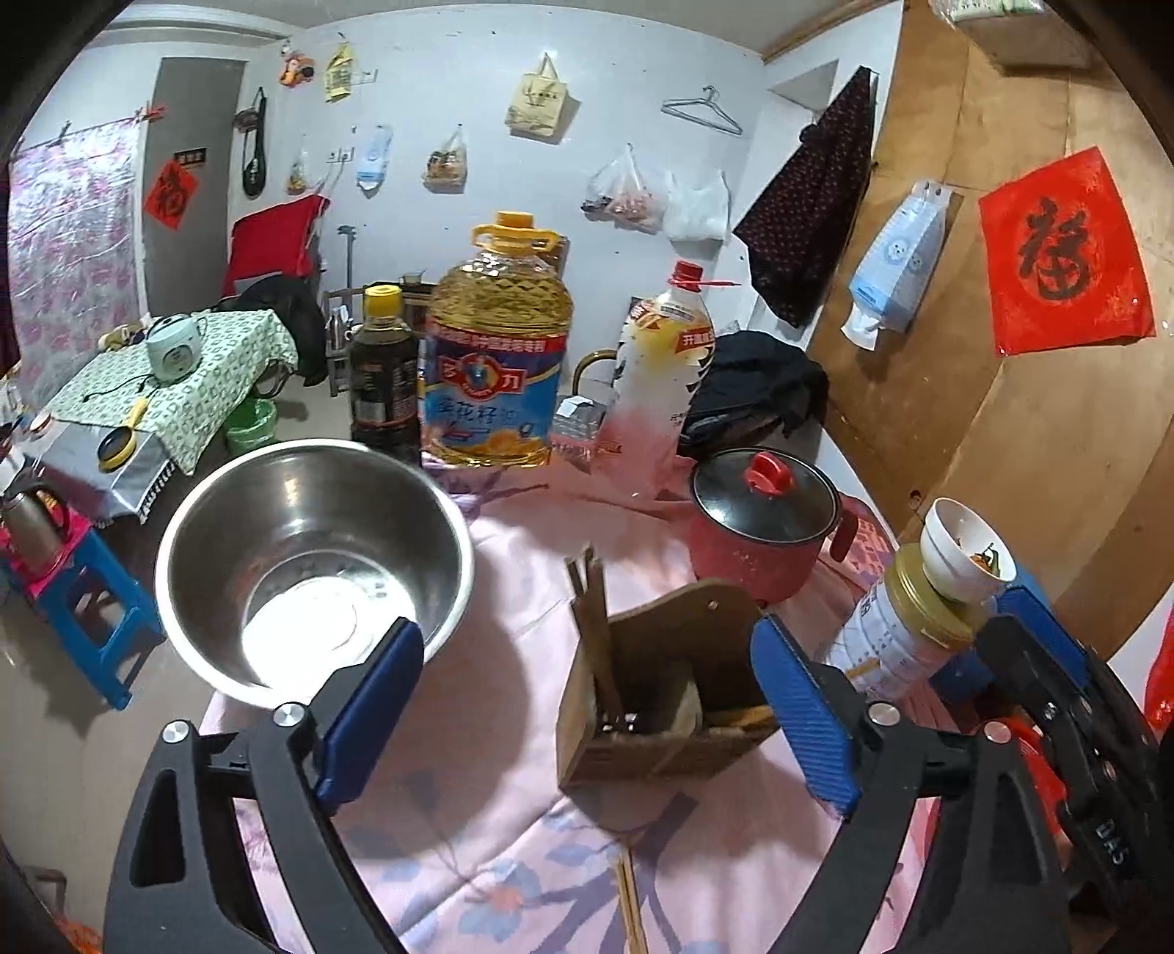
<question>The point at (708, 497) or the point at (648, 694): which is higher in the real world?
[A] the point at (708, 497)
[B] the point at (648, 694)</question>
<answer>[A] the point at (708, 497)</answer>
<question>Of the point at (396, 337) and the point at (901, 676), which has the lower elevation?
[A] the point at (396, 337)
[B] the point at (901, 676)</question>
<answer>[B] the point at (901, 676)</answer>
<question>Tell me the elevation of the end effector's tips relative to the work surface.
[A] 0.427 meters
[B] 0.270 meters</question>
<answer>[B] 0.270 meters</answer>
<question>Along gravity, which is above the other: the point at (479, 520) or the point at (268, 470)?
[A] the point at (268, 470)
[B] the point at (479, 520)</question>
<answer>[A] the point at (268, 470)</answer>
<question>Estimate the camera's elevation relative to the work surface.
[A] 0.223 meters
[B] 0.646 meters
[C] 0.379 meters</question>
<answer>[C] 0.379 meters</answer>
